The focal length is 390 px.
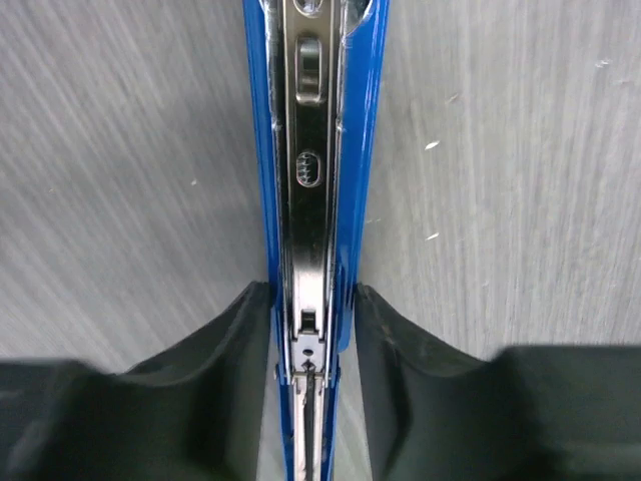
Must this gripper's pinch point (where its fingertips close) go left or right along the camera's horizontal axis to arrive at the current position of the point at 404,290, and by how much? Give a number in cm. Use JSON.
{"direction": "right", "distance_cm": 3.7}

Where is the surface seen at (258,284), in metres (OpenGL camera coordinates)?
(-0.022, -0.014, -0.137)

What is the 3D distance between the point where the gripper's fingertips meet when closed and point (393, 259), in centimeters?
3.3

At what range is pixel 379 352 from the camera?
9.2 centimetres

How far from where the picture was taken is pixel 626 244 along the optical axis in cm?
14.3

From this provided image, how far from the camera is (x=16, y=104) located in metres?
0.119

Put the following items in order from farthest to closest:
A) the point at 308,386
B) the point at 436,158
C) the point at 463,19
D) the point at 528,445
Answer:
the point at 308,386
the point at 436,158
the point at 463,19
the point at 528,445

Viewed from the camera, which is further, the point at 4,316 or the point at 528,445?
the point at 4,316

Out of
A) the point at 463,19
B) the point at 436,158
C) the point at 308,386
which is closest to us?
the point at 463,19

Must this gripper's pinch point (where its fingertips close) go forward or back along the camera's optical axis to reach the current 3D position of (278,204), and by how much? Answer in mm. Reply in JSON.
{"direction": "back", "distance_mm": 33}

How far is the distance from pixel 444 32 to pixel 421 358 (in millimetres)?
86

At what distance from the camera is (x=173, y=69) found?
112 mm

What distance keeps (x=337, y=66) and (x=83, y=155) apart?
8.9 centimetres

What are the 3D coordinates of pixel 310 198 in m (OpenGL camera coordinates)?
(-0.003, 0.013, -0.115)

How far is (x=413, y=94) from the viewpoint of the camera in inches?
4.53

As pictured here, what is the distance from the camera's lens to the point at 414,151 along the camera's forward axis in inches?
4.92

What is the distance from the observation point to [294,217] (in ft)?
0.388

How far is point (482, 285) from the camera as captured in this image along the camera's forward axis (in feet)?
0.511

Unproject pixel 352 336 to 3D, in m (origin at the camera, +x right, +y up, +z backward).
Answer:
(0.013, -0.041, -0.172)

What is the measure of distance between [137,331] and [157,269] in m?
0.040

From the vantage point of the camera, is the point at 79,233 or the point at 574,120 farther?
the point at 79,233

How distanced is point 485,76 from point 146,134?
0.104 metres

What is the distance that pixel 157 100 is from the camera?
0.117m

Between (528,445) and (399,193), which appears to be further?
(399,193)

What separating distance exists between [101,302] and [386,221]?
123 mm

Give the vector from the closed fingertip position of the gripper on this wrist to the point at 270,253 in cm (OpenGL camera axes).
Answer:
(-1.3, 1.5, 2.0)

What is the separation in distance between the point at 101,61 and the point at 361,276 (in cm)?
11.0
